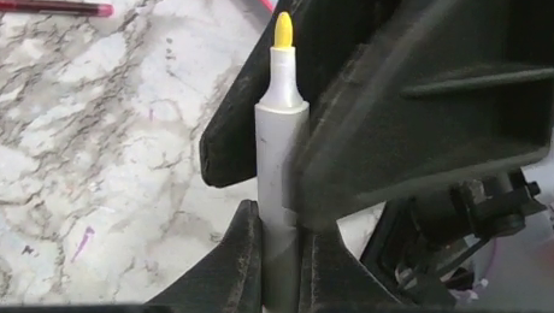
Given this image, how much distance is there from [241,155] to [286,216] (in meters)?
0.020

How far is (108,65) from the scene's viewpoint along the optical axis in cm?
42.6

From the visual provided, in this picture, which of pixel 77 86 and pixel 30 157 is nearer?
pixel 30 157

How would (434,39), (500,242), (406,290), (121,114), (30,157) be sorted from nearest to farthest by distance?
(434,39) < (30,157) < (121,114) < (406,290) < (500,242)

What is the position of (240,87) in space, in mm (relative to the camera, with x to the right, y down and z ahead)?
(-9, -17, 127)

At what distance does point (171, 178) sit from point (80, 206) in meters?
0.075

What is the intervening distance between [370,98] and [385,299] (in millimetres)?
42

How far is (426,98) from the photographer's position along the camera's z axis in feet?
0.378

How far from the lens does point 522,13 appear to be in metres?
0.128

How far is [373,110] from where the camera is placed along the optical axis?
0.105 meters

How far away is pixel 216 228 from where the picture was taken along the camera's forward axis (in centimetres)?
42.4

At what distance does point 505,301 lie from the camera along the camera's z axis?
0.634m

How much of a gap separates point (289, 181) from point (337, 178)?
18 mm

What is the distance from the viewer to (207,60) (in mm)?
497

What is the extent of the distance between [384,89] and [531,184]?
43.3 cm

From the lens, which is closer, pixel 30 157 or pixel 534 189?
pixel 30 157

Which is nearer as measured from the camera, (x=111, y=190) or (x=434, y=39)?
(x=434, y=39)

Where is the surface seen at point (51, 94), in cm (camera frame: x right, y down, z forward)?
(-16.1, -4.5, 38.6)

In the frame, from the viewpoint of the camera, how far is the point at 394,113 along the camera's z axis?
4.31 inches

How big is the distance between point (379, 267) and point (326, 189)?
43.2cm

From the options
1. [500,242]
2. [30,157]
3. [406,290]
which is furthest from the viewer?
[500,242]

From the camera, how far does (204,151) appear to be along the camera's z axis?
127 mm

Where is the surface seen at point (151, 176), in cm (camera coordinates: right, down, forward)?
(-9.5, 1.5, 40.8)
